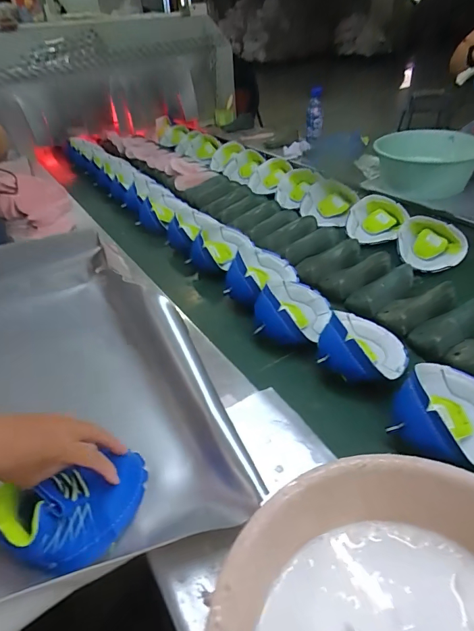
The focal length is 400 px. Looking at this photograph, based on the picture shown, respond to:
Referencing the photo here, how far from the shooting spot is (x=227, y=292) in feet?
2.685

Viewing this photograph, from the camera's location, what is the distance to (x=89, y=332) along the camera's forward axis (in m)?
0.736

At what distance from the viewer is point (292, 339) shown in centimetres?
71.5

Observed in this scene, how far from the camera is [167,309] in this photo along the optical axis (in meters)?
0.629

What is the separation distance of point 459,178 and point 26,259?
1.194m

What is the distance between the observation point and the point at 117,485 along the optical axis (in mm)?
478

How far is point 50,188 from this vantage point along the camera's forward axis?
1.331 m

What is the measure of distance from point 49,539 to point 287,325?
1.521 ft

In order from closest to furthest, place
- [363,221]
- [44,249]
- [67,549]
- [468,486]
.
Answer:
[468,486] → [67,549] → [44,249] → [363,221]

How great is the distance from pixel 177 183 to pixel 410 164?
2.503 ft

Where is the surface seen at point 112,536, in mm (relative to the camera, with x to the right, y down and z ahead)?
(-139, 247, 441)

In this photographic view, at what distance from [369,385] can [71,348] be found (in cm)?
52.3

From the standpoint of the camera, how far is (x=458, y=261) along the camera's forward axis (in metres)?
0.929

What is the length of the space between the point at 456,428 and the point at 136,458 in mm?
434

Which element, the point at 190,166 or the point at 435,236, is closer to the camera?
the point at 435,236

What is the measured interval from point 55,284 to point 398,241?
2.629 feet

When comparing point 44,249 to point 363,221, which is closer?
point 44,249

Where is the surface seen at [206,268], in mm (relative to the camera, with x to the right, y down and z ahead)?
(-75, -114, 963)

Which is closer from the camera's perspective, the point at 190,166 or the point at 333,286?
the point at 333,286

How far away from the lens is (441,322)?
0.728 meters

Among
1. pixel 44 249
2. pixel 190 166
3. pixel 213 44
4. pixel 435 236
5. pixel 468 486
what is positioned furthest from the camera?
pixel 213 44

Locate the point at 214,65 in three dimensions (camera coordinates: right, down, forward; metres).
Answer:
(-0.116, -1.286, 2.034)

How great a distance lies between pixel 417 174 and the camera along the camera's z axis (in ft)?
4.020
